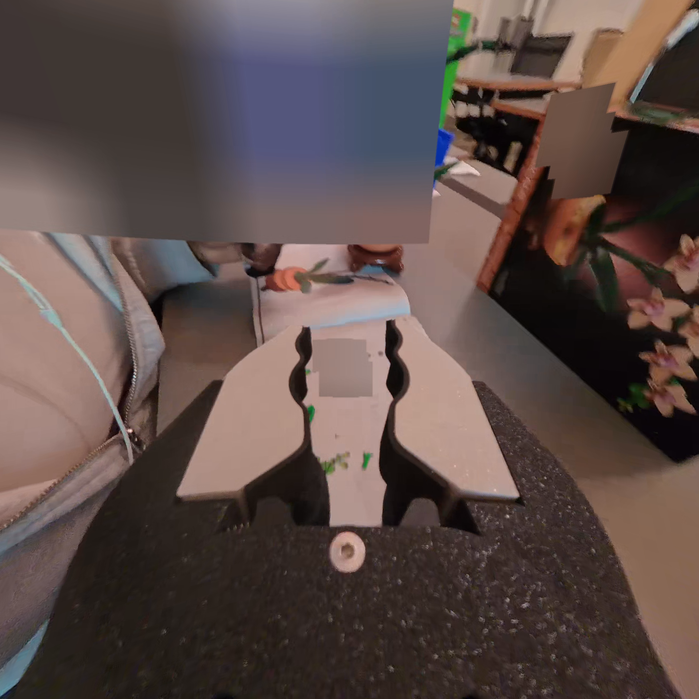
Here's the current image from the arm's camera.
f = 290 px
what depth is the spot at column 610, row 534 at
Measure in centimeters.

approx. 20 centimeters

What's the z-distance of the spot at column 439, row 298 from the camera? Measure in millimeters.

approx. 367 millimeters

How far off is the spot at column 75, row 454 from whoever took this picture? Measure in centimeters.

approx. 16 centimeters

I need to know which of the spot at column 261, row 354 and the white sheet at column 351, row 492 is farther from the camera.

the white sheet at column 351, row 492

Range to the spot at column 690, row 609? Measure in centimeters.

approx. 17 centimeters

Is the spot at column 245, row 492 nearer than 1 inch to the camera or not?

no

